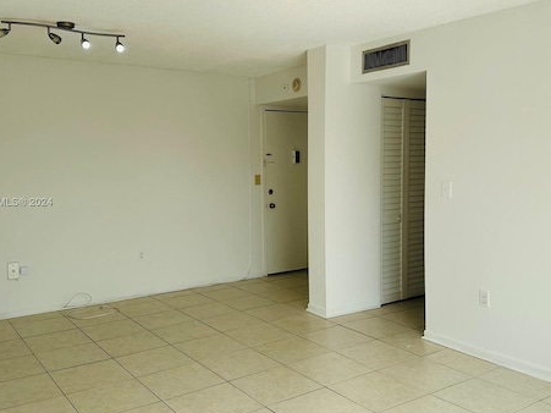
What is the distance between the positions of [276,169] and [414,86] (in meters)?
2.27

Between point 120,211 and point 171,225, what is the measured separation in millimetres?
588

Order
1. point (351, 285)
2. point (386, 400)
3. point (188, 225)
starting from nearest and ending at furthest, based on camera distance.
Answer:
point (386, 400), point (351, 285), point (188, 225)

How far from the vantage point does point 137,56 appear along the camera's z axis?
199 inches

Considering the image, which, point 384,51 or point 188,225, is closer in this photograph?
point 384,51

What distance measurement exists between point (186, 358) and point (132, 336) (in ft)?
2.40

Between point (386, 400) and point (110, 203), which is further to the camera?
point (110, 203)

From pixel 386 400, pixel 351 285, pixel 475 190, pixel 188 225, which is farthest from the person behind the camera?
pixel 188 225

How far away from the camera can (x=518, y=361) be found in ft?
11.6

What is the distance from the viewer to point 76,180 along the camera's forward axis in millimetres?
5242

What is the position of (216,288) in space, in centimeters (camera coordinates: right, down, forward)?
(-66, 93, 597)

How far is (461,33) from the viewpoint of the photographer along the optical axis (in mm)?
3760

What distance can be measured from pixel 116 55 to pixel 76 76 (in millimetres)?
515

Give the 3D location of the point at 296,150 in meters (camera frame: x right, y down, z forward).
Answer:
(0.27, -0.71, 6.78)

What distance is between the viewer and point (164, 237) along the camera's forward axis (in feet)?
19.0

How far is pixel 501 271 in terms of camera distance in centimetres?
360

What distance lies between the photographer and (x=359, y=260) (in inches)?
193

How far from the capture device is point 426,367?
3.65 m

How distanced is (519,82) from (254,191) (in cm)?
360

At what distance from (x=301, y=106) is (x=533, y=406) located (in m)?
4.41

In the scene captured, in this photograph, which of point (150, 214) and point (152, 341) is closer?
point (152, 341)

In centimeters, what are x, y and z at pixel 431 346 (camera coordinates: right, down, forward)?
(121, 108, 406)

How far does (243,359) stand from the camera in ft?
12.6
